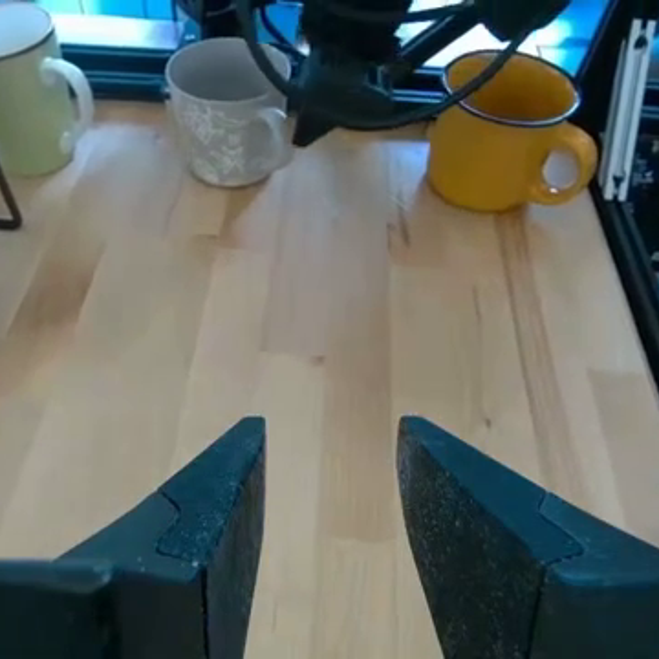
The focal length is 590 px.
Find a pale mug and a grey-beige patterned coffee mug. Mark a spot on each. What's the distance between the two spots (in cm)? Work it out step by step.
Pale mug: pixel (2, 35), depth ~ 47.1 cm
Grey-beige patterned coffee mug: pixel (226, 107), depth ~ 47.1 cm
Difference in the image plane ~ 18.8 cm
Depth difference = 47.1 - 47.1 = 0.0 cm
Total distance = sqrt(difference in the image plane**2 + depth difference**2) = sqrt(18.8**2 + 0.0**2) = 18.8 cm
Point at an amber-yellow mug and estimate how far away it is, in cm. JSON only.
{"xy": [498, 134], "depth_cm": 46.7}
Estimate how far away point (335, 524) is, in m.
0.36
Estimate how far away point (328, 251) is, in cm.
50.1
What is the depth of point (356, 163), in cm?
57.3
